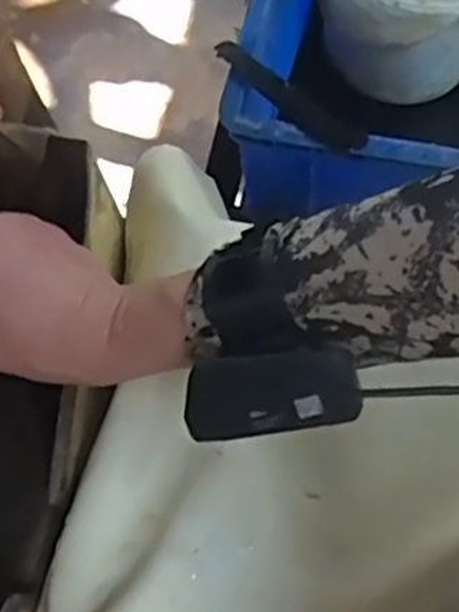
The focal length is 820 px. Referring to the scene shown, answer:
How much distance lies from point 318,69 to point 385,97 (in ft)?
0.213

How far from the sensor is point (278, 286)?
0.349 metres

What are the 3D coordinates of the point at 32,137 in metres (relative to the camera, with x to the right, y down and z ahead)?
(-0.108, -0.092, 0.469)

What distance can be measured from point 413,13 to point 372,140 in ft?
0.354

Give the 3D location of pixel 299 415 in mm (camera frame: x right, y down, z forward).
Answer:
(29, 45, 334)

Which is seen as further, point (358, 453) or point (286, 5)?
point (286, 5)

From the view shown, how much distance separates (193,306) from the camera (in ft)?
1.192

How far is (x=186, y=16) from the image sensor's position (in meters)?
1.562

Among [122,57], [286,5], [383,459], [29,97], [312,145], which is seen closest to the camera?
[383,459]

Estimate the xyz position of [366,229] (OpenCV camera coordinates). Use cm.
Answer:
(5.6, -3.1, 33.0)

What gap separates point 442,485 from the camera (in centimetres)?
41.2

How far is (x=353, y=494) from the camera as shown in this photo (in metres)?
0.418

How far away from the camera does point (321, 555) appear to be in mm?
410

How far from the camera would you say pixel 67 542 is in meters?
0.439

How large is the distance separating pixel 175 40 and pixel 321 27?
926 mm

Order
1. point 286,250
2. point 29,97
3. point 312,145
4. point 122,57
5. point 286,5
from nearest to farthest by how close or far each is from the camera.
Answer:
point 286,250, point 312,145, point 286,5, point 29,97, point 122,57

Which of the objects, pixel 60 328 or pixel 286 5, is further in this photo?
pixel 286 5

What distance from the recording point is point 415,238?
1.032ft

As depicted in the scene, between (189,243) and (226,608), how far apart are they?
0.201m

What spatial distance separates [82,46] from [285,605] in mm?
1334

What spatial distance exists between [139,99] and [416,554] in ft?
4.034

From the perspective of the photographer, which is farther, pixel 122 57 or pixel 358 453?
pixel 122 57

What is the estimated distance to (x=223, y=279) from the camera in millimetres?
358
